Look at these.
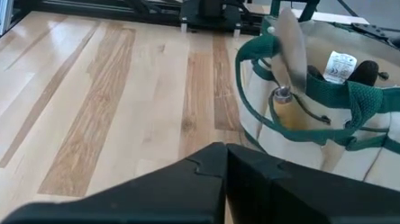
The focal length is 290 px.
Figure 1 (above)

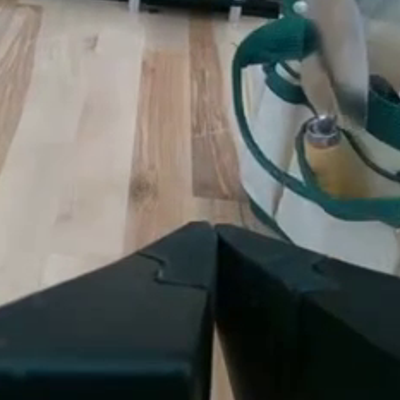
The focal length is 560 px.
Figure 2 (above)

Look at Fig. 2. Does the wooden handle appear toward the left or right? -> right
